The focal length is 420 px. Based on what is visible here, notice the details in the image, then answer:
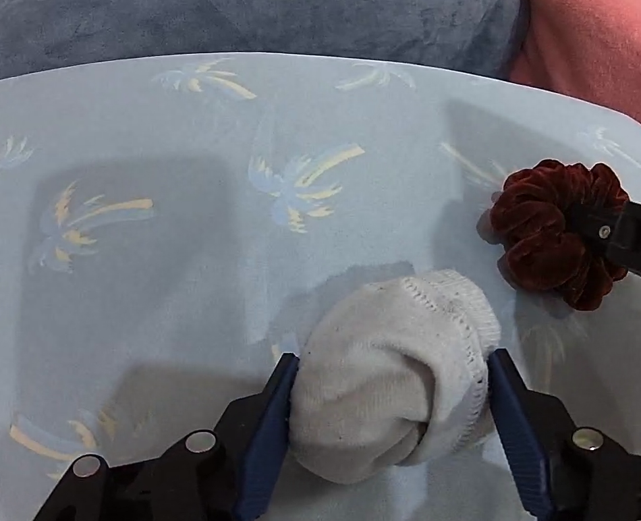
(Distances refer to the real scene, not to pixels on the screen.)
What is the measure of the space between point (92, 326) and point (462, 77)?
0.237 metres

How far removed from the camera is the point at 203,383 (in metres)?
0.124

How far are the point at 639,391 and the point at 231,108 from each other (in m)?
0.229

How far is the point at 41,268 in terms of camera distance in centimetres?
13.5

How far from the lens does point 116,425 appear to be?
0.370ft

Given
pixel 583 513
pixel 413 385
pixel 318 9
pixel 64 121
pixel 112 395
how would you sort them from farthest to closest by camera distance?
pixel 318 9, pixel 64 121, pixel 112 395, pixel 413 385, pixel 583 513

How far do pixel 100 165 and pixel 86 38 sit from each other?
0.545 feet

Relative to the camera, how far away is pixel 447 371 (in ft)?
0.300

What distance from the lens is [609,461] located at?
56mm

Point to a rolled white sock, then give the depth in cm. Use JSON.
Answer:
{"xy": [393, 380], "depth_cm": 9.2}

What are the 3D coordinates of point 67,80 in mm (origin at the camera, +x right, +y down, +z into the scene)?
(-150, -99, 190)

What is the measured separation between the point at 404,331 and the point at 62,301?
120mm

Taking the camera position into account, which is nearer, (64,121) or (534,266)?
(534,266)

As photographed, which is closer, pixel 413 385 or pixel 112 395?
pixel 413 385

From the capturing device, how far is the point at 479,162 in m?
0.188

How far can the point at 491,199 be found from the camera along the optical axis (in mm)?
177

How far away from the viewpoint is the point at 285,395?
0.331 feet

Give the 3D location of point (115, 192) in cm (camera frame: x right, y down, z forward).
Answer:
(-8.6, -2.7, 15.6)

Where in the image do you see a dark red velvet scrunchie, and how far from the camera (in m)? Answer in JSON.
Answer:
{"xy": [549, 231], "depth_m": 0.143}
